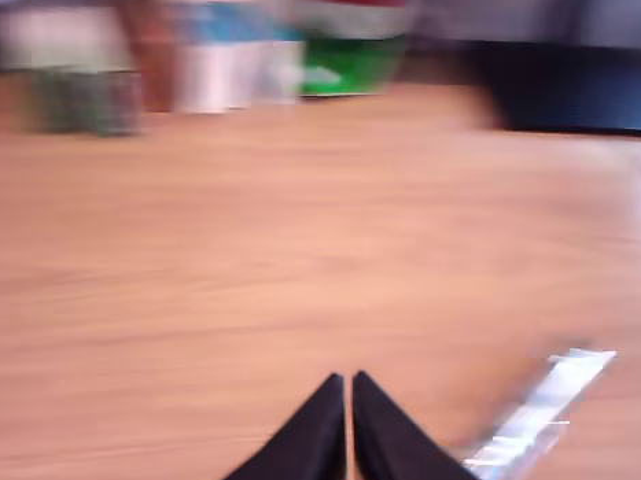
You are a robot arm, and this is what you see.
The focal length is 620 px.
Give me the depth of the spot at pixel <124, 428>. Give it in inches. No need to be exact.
10 in.

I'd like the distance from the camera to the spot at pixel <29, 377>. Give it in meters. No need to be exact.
0.26 m.

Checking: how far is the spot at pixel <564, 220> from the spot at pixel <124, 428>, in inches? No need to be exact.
11 in.

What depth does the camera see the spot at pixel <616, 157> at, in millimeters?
475 mm.

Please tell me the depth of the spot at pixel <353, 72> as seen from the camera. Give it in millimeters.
524 mm.

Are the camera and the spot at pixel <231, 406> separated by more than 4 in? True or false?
True.

